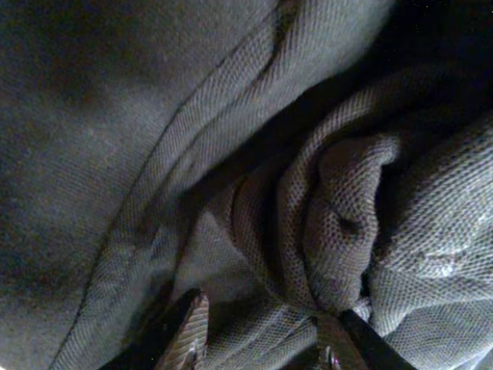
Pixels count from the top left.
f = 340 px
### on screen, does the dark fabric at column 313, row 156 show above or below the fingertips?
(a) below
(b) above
(b) above

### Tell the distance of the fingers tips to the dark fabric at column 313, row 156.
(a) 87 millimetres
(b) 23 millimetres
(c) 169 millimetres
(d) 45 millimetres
(d) 45 millimetres

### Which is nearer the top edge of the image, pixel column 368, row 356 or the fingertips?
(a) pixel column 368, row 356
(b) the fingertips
(b) the fingertips

